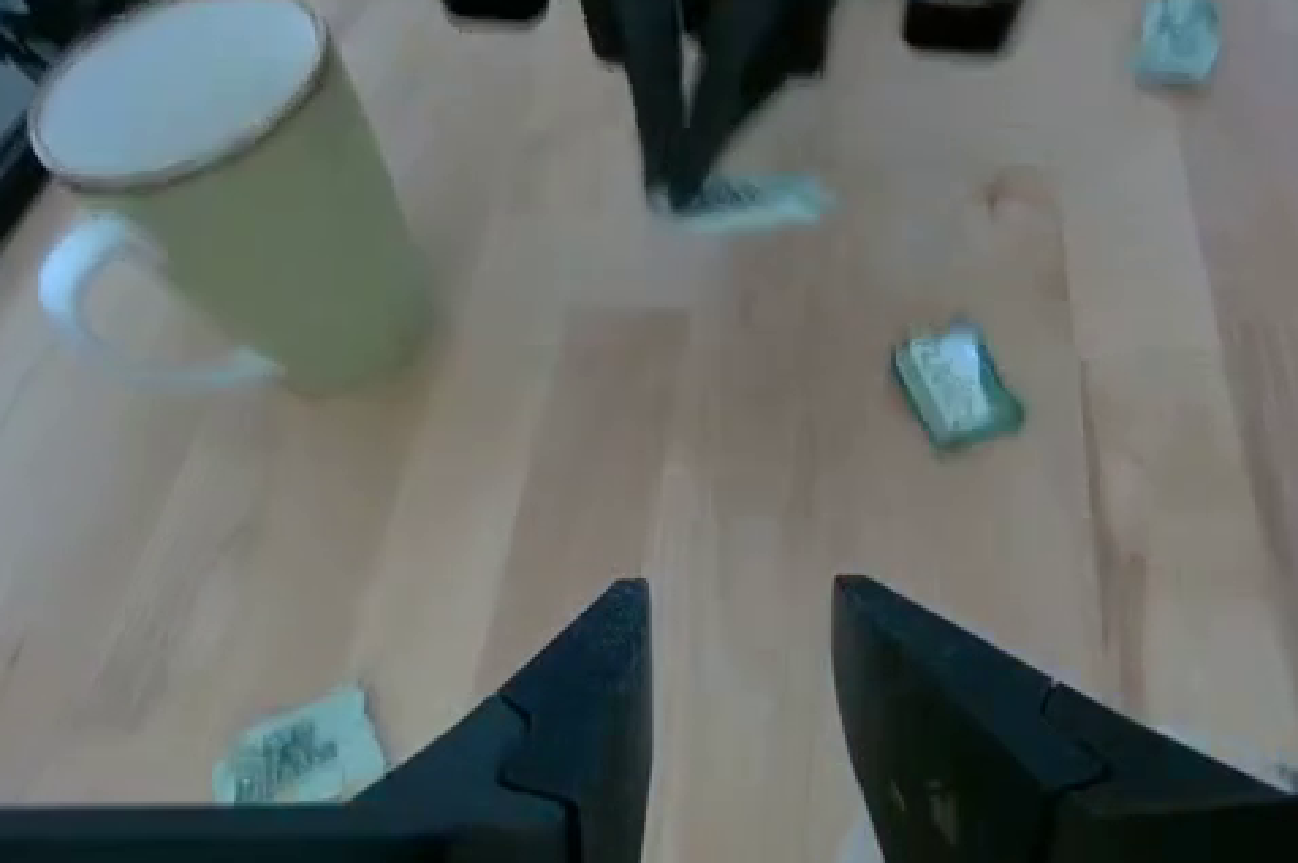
[request] Which way, left or right, would the pale green packet at column 968, row 411 travel in the picture if someone kicked it straight away from the white mug?
[reply] Right.
[request] If the pale green packet at column 968, row 411 should be pushed away from the white mug, do the fingers go on its right or left side in the camera image?
[reply] Left.
